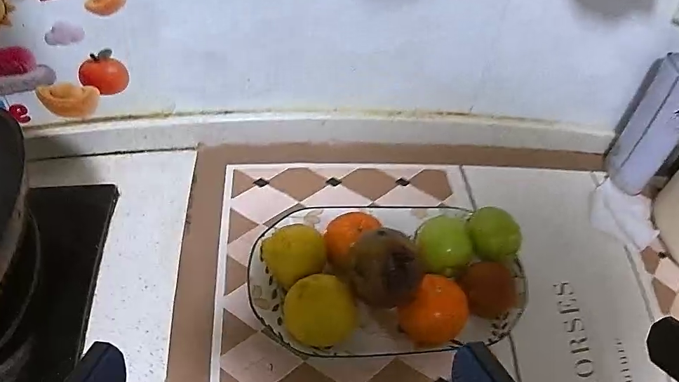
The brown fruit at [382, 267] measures 5.9 centimetres across.
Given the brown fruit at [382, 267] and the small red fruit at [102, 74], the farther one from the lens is the small red fruit.
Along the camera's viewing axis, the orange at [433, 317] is 34.3 centimetres out.
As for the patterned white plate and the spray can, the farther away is the spray can.
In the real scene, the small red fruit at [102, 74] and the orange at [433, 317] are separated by 43.4 centimetres, point to point.
